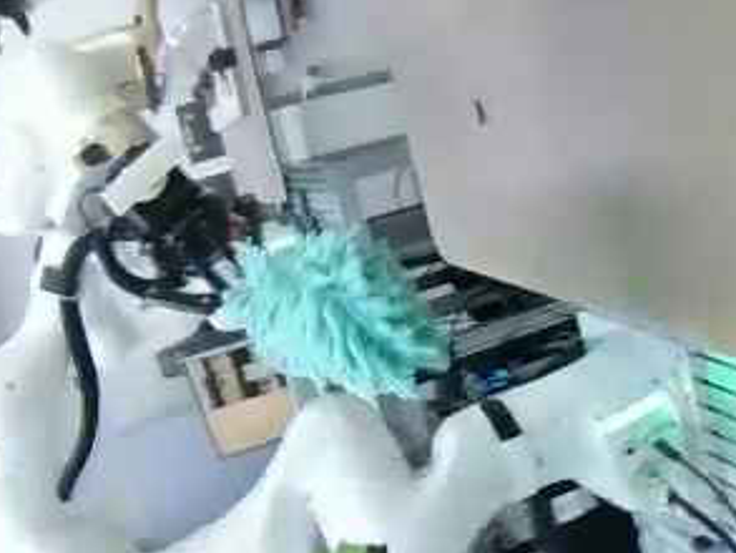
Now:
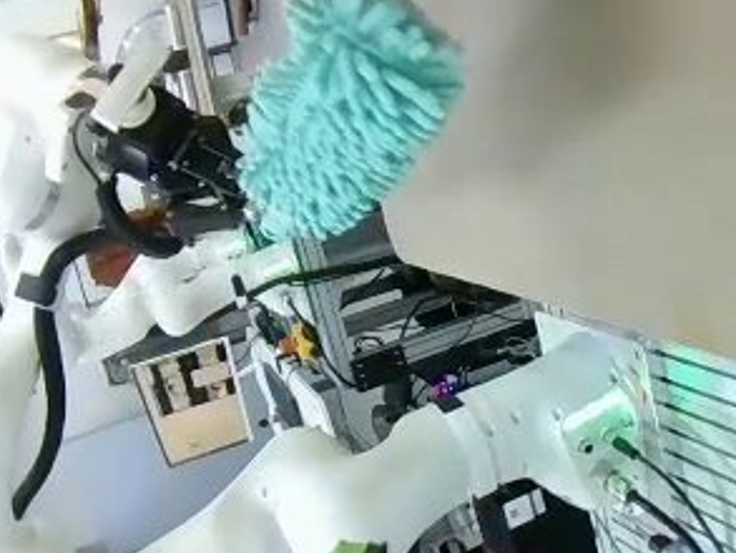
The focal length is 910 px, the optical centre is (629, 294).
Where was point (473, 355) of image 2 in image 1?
[524, 350]
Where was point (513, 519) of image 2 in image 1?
[562, 514]
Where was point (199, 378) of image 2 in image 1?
[251, 372]
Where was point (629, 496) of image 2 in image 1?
[670, 498]
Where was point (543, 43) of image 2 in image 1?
[579, 48]
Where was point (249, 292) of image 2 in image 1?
hidden
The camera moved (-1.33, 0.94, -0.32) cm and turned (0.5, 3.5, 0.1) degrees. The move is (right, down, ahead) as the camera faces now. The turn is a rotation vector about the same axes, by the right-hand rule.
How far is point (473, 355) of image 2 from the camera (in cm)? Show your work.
Same point in image 1: (524, 350)
Lens distortion: small
Corrected for the turn = (524, 350) rotated by (-0.5, -3.5, -0.1) degrees = (467, 359)
Parallax in x = 467 − 473 = -6 px, too small to triangulate
Estimated depth ≈ 289.3 cm
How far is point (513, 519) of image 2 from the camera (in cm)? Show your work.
Same point in image 1: (562, 514)
Lens distortion: small
Corrected for the turn = (562, 514) rotated by (-0.5, -3.5, -0.1) degrees = (506, 524)
Parallax in x = 506 − 513 = -7 px, too small to triangulate
Estimated depth ≈ 256.8 cm
